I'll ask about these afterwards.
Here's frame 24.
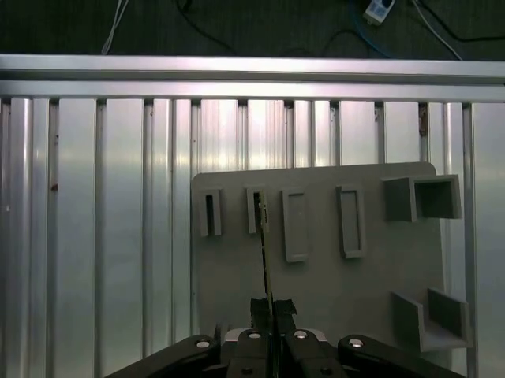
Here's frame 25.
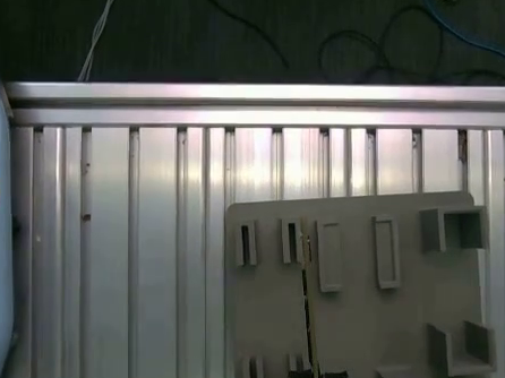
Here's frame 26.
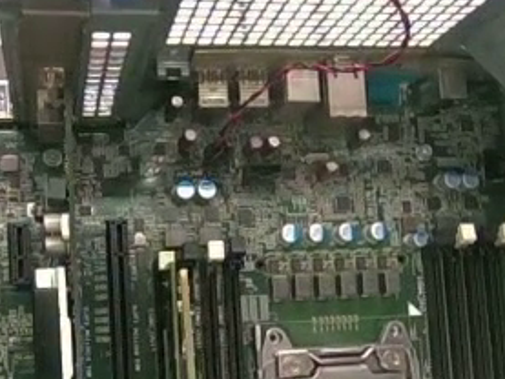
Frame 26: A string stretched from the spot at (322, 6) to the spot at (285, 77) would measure 0.05 meters.
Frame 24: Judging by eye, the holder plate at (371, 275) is 0.26 meters from the camera.
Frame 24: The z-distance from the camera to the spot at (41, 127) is 0.26 meters.
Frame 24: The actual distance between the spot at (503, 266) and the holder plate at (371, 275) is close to 0.12 meters.
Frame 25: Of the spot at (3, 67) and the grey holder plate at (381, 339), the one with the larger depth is the spot at (3, 67).
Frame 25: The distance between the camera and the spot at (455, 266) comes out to 0.36 meters.
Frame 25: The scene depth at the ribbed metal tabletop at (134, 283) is 0.38 meters.
